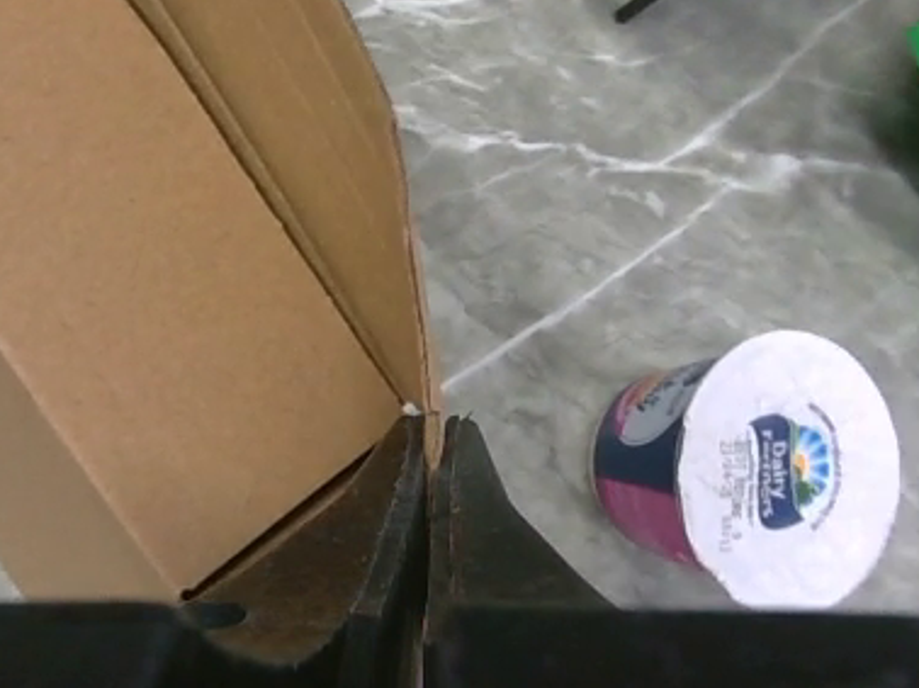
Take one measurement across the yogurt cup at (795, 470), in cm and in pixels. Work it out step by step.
Actual span: about 7.8 cm
Opposite edges: (626, 533), (895, 434)
Apparent span = sqrt((895 - 626)^2 + (533 - 434)^2) = 287 px
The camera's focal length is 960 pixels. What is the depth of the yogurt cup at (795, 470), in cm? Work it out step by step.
Depth = focal length * actual span / apparent span = 960 * 7.8 / 287 = 26.1 cm
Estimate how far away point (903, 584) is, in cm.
34.4
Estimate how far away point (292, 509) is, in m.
0.16
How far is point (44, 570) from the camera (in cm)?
18.7
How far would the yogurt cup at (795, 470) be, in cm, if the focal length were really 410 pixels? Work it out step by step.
Depth = focal length * actual span / apparent span = 410 * 7.8 / 287 = 11.1 cm
